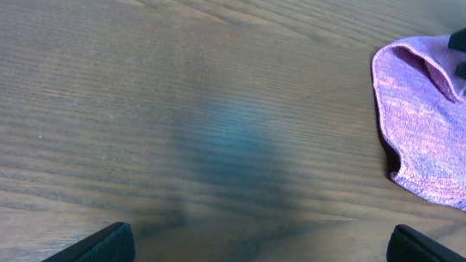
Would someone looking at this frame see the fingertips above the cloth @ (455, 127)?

no

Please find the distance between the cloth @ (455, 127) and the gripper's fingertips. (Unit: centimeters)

27.4 cm

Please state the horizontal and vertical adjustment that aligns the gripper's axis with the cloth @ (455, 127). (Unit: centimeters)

19.9 cm right; 3.9 cm down

